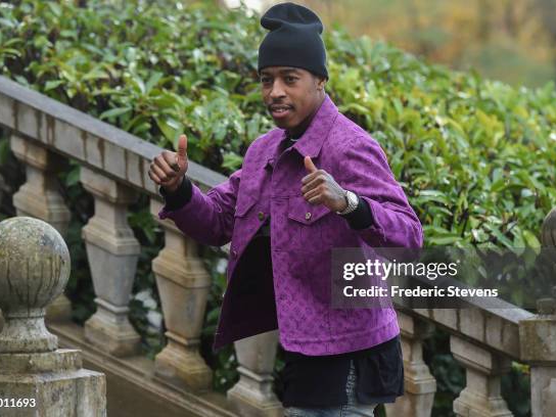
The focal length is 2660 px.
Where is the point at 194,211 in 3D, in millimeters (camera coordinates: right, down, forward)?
(-279, 9, 8907)

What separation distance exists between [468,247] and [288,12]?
2.55 m

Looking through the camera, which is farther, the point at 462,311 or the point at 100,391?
the point at 462,311

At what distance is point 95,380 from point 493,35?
3851cm

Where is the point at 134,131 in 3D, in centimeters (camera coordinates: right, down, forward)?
(-69, -37, 1268)

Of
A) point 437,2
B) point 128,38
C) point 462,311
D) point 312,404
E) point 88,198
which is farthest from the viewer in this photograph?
point 437,2

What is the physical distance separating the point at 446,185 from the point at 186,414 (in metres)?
1.94

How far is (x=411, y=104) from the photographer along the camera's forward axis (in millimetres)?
15431

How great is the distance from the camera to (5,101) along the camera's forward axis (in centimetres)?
1224

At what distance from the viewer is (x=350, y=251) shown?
8.44 meters

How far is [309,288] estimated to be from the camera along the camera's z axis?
850 centimetres

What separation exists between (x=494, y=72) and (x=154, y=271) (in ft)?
112

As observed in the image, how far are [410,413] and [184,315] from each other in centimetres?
112

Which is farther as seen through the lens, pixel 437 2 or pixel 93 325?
pixel 437 2

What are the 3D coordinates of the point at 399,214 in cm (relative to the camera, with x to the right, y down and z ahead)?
(37, 2, 816)

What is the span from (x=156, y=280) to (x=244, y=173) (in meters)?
2.44

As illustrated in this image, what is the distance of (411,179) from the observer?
12.3 m

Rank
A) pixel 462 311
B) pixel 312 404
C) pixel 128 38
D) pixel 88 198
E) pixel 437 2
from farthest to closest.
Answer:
1. pixel 437 2
2. pixel 128 38
3. pixel 88 198
4. pixel 462 311
5. pixel 312 404

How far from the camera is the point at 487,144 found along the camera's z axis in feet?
47.5

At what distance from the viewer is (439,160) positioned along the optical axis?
1273cm

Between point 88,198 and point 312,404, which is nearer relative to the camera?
point 312,404

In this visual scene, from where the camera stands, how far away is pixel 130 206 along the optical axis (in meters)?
12.4

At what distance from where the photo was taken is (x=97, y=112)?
524 inches
